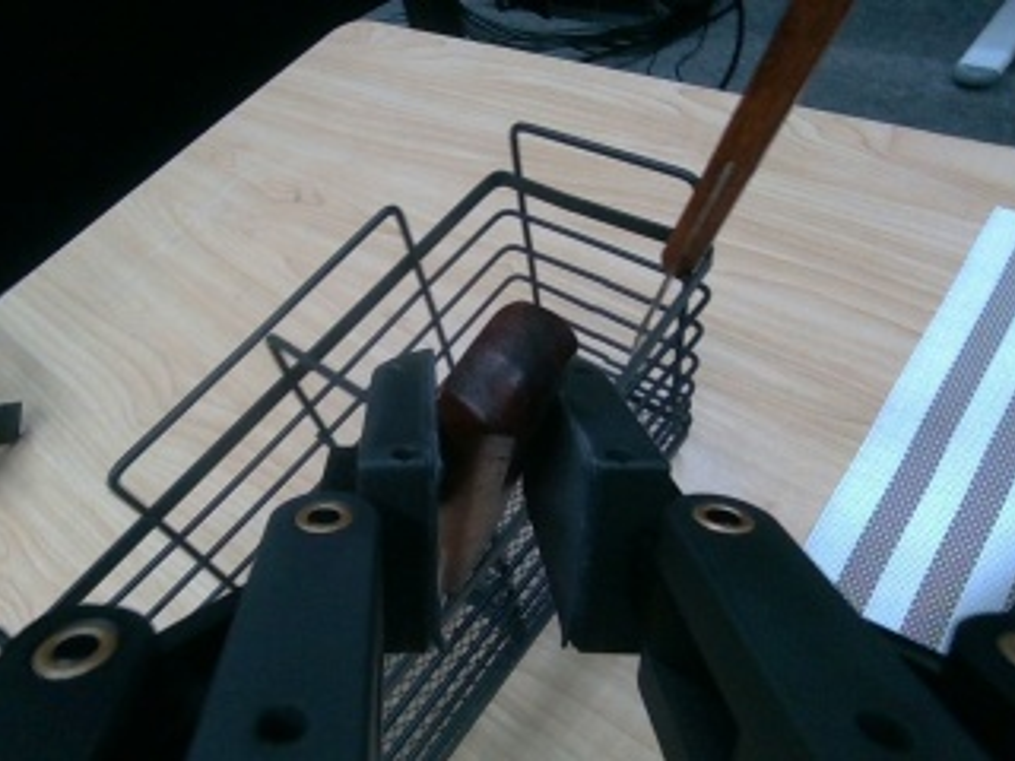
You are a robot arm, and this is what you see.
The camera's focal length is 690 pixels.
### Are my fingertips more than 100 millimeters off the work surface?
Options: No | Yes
Yes

